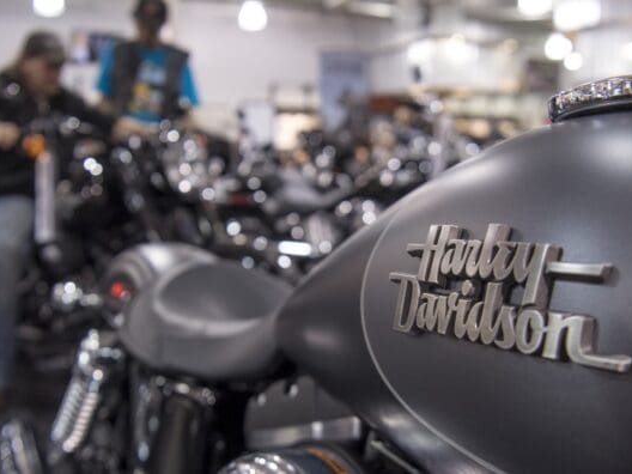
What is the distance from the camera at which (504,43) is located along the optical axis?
1954 centimetres

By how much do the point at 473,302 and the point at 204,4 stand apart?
17.8 metres

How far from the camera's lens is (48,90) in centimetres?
354

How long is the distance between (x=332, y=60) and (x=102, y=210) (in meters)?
16.2

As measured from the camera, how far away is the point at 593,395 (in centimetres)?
58

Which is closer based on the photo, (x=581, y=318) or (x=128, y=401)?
(x=581, y=318)

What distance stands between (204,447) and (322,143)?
8813 millimetres

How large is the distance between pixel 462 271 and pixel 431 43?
17422 millimetres

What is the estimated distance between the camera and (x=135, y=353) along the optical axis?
1444 mm

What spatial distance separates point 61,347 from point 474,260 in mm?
3309

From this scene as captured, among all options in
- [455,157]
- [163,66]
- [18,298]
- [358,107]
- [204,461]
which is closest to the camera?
[204,461]

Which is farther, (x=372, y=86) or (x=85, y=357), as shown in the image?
(x=372, y=86)

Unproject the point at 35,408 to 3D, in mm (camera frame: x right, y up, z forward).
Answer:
(-1303, -798, 3722)

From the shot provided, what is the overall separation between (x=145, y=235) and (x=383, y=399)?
9.42 feet

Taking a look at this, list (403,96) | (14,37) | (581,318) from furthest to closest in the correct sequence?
(403,96)
(14,37)
(581,318)

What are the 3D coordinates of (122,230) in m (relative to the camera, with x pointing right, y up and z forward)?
(-0.88, 0.03, 3.64)

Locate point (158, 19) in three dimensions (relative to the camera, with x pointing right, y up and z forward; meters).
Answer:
(-0.78, 1.08, 3.97)

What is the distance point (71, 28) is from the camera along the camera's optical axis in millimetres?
15660

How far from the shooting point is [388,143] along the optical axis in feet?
35.0

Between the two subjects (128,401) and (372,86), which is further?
(372,86)

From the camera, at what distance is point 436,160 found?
5.22 m

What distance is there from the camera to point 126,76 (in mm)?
4110

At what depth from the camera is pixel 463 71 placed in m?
18.5
